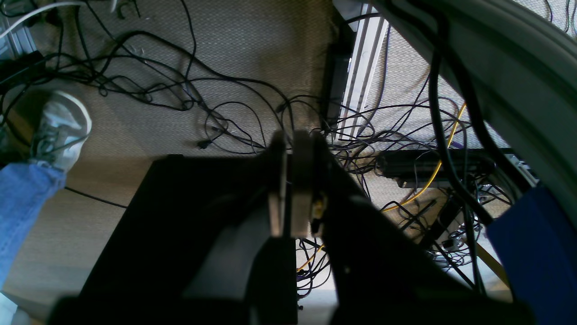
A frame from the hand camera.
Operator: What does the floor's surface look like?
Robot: finely textured, like carpet
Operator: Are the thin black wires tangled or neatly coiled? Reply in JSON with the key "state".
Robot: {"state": "tangled"}
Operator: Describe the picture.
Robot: A dark gripper hangs over a grey-brown floor strewn with tangled cables, with part of a person's shoe and blue trouser leg at the left.
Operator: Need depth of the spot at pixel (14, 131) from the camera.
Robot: 28.6 inches
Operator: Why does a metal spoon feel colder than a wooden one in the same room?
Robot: Metal conducts heat away from your hand faster than wood does.
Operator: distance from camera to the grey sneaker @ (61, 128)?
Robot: 27.0 inches
